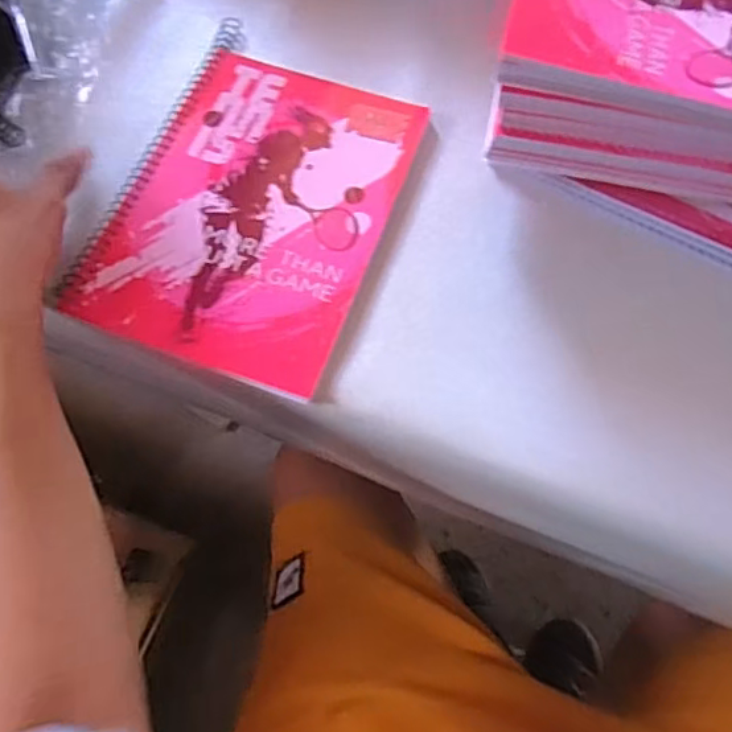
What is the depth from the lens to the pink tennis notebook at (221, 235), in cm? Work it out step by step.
Edges: (310, 74), (183, 362)
Physical size parallel to the image plane ≈ 18.6 cm
Size in pixels = sqrt((310 - 183)^2 + (362 - 74)^2) = 315 px
Focal length ≈ 740 px
Depth = focal length * physical size / size in pixels = 740 * 18.6 / 315 = 43.7 cm
